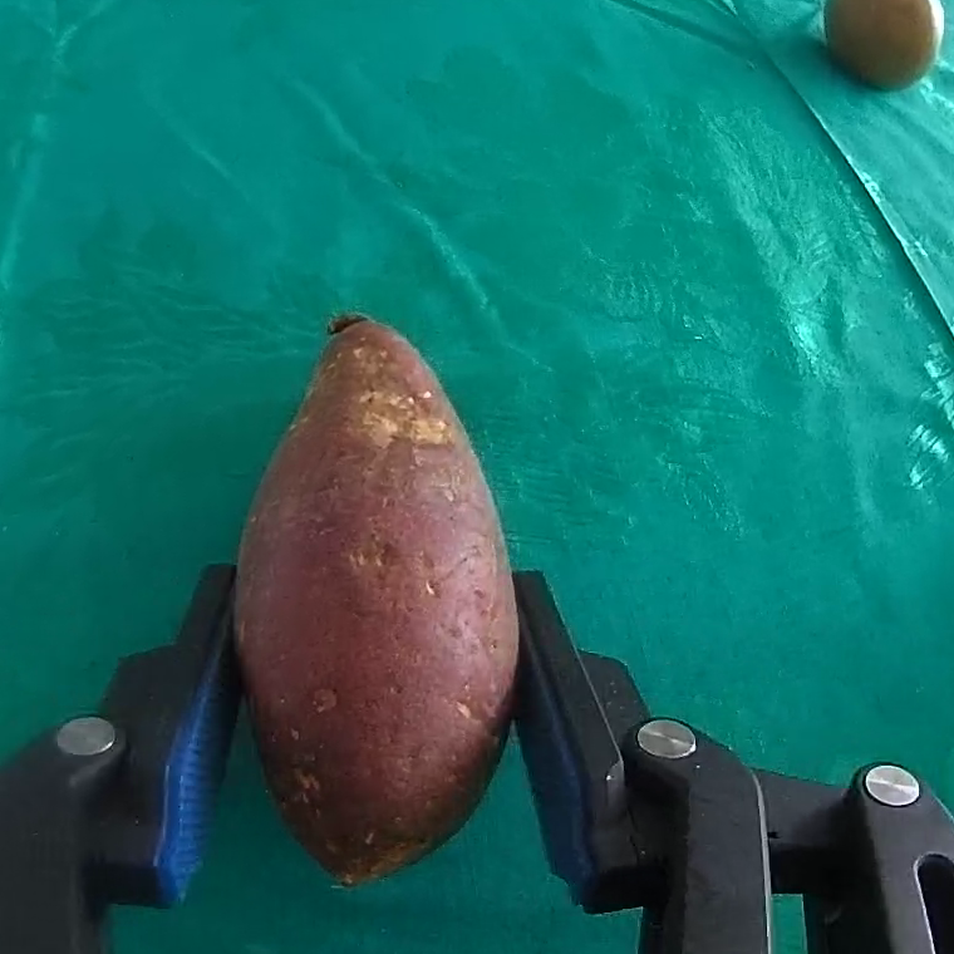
real distance the reddish-brown sweet potato at x=379, y=601 to the green tablecloth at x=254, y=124 = 6 inches
the reddish-brown sweet potato vs the green tablecloth nearer camera = the reddish-brown sweet potato
